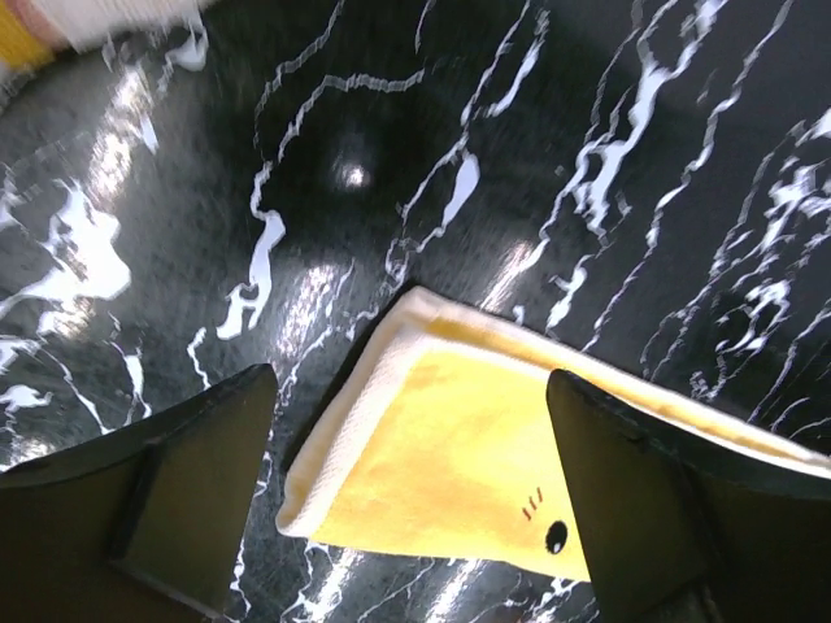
(1) what's the side-to-side gap from the fingers to the yellow towel @ column 429, row 460
A rough figure will do.
Solution: The lateral shift required before the jaws line up with the yellow towel @ column 429, row 460 is 7 millimetres right.
